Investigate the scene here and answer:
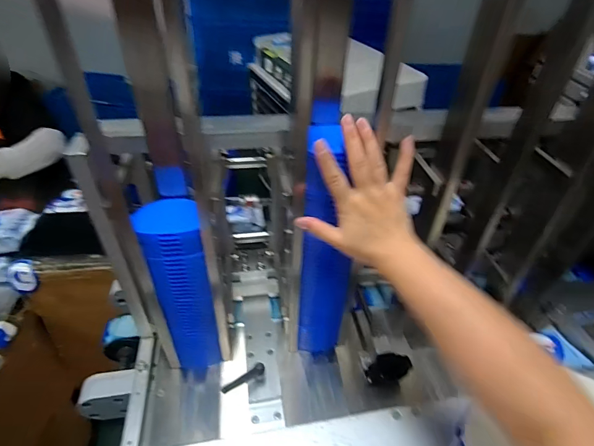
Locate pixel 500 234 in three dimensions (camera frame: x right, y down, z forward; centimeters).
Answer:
(40.6, 2.3, 71.7)

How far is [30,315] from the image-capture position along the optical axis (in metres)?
0.954

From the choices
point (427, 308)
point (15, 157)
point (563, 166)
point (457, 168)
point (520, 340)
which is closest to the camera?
point (520, 340)

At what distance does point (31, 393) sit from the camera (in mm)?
961

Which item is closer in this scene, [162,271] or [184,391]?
[162,271]

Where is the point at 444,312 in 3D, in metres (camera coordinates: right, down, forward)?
(0.150, 0.090, 0.369)

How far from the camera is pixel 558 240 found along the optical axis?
62.9cm

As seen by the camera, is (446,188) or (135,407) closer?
(446,188)

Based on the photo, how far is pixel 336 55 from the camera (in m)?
0.413

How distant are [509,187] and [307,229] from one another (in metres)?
0.283

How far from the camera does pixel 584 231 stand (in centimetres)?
59.3

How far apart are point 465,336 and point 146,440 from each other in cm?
48.2

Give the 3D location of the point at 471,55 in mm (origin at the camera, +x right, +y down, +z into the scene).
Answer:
(192, -184, 391)

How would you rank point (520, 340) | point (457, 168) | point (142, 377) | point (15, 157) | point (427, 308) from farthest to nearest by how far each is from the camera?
point (15, 157), point (142, 377), point (457, 168), point (427, 308), point (520, 340)

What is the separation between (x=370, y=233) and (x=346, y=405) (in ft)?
1.087

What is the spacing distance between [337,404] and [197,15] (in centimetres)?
246.8

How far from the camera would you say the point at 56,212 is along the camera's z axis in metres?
1.080

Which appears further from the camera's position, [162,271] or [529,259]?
[529,259]

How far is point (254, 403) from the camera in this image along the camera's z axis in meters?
0.544

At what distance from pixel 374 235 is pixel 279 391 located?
302 millimetres

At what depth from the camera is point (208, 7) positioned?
227.7 centimetres

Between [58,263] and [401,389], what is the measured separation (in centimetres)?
83.6

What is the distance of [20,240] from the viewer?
0.936 metres
